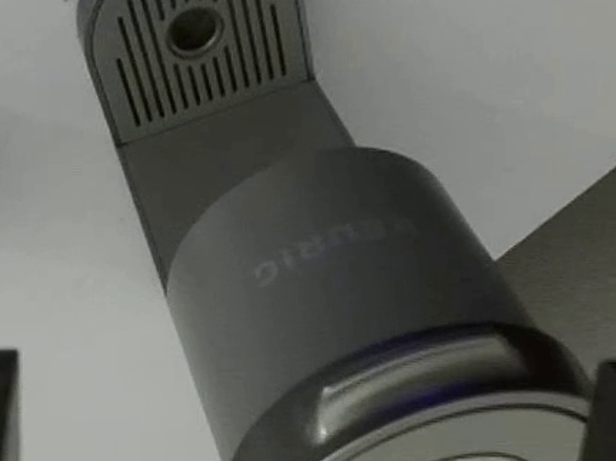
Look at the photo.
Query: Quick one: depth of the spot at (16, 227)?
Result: 590mm
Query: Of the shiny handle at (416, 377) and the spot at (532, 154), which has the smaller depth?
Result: the shiny handle at (416, 377)
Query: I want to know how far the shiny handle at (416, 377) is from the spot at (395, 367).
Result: 7mm
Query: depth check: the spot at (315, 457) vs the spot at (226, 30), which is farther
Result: the spot at (226, 30)
